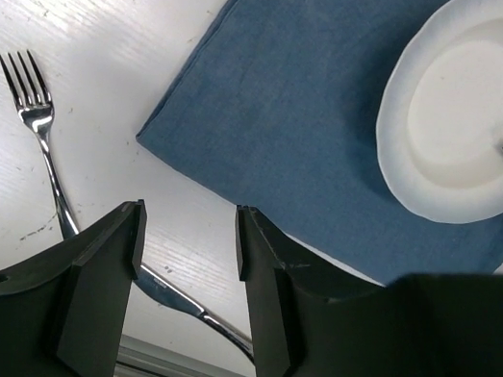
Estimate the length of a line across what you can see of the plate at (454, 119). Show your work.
True span ~ 20.5 cm
Edge pixels: (443, 6), (443, 222)
Span in pixels = 222 - 6 = 216 px
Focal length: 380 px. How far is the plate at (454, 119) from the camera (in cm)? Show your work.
Distance from the camera = focal length * true span / span in pixels = 380 * 20.5 / 216 = 36.1 cm
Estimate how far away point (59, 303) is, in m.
0.07
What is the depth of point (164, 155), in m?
0.32
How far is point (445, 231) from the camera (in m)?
0.44
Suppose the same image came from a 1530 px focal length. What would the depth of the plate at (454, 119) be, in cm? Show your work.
Distance from the camera = focal length * true span / span in pixels = 1530 * 20.5 / 216 = 145.2 cm
